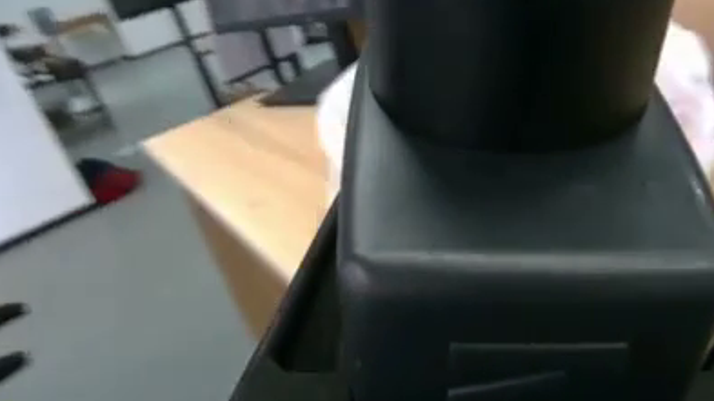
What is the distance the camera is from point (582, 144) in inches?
2.44

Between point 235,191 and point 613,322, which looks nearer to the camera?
point 613,322

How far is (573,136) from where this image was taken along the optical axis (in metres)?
0.061

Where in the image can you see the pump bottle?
(525,273)

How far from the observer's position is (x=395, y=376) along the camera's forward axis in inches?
2.35

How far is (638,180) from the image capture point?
5.9cm

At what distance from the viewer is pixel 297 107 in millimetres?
1000

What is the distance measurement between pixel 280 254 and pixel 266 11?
69.8cm

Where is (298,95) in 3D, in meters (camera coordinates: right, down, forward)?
(-0.096, -0.176, 1.027)

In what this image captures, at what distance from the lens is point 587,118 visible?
60 millimetres

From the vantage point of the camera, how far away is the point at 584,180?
0.059 metres

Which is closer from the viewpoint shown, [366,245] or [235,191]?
[366,245]

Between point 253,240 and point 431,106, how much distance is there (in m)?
0.527

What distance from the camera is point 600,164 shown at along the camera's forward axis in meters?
0.061

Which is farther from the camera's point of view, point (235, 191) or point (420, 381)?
point (235, 191)

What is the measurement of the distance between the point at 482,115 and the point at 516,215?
1.1cm

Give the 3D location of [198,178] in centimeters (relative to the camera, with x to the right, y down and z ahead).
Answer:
(-20.4, -2.7, 80.5)
